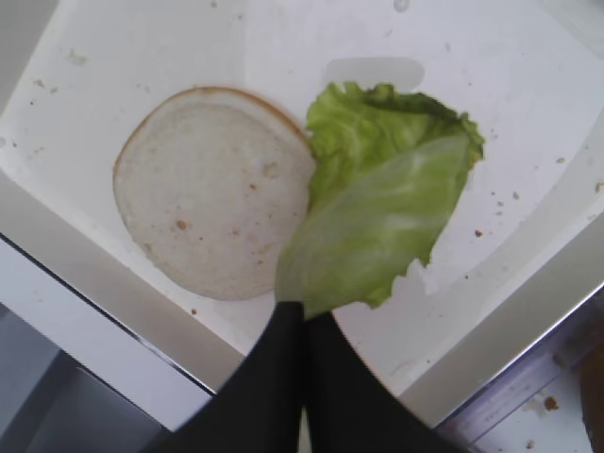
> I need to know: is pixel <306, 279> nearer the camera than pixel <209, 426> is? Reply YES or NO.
NO
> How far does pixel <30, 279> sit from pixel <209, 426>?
22.4 cm
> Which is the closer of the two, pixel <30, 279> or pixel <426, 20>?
pixel <426, 20>
